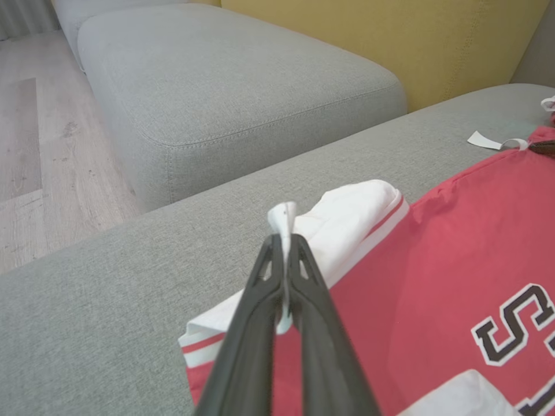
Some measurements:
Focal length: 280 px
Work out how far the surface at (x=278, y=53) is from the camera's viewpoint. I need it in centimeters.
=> 60.5 centimeters.
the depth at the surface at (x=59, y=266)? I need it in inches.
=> 8.6 inches.
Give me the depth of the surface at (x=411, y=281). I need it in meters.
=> 0.171 meters.
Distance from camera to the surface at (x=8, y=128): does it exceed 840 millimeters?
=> Yes.
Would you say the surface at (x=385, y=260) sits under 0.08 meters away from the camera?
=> No.
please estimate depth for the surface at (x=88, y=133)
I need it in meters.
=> 1.098 meters.
